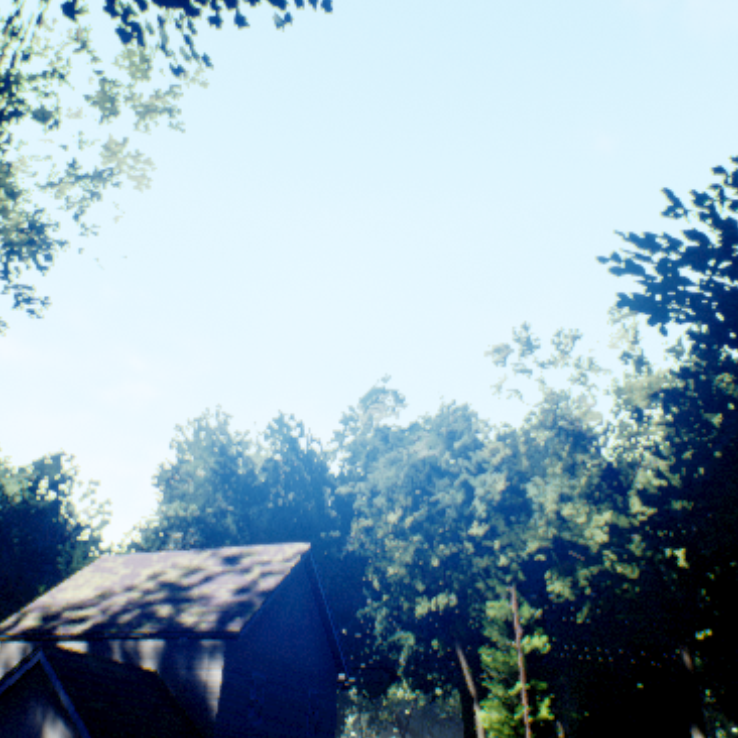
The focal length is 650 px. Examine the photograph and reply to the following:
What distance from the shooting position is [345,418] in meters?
71.8

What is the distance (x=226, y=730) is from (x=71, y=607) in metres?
9.10

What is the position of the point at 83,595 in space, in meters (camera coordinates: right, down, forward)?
(-12.26, 9.53, 27.92)

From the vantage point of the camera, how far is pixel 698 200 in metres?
6.20

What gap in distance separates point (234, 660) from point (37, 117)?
19.4 meters

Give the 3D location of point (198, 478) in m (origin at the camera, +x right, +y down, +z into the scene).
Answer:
(-16.23, 10.06, 61.08)

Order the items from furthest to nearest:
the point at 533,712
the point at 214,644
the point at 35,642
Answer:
the point at 533,712
the point at 35,642
the point at 214,644

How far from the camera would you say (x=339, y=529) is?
69914mm

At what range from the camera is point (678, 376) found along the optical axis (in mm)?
6654

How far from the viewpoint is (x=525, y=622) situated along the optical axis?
52.8 meters

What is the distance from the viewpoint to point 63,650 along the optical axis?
19.1 metres

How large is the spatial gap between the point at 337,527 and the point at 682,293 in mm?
63737

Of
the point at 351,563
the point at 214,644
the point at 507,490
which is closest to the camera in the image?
the point at 214,644

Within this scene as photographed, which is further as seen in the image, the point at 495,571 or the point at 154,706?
the point at 495,571

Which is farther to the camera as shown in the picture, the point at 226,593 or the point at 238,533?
the point at 238,533

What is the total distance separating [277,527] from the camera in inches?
2663

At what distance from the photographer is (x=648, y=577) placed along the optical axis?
247 inches

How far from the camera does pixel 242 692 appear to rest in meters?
23.4

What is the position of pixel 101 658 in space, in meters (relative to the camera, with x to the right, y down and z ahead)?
(-8.37, 8.86, 20.58)

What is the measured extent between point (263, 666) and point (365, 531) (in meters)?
45.5

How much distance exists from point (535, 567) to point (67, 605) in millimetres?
47750

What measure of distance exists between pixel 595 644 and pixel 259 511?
3810cm

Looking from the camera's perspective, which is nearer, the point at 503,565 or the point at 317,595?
the point at 317,595
